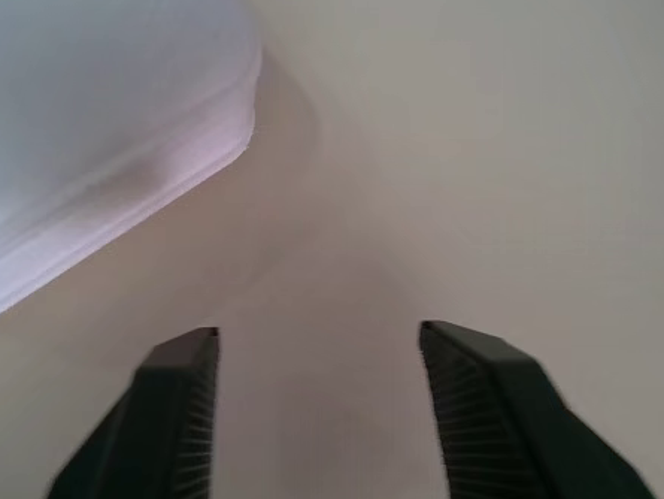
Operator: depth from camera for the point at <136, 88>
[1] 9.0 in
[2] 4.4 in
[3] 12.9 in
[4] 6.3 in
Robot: 2
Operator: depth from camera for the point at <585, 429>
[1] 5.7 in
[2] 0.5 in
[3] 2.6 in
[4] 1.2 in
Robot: 3
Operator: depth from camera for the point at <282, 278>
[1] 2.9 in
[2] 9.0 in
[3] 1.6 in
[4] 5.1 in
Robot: 4
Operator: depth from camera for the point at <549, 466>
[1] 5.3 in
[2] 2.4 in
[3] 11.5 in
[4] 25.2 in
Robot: 2
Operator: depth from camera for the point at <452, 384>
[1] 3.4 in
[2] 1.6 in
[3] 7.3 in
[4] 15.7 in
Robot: 1
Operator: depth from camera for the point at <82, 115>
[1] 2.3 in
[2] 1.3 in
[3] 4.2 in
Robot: 3
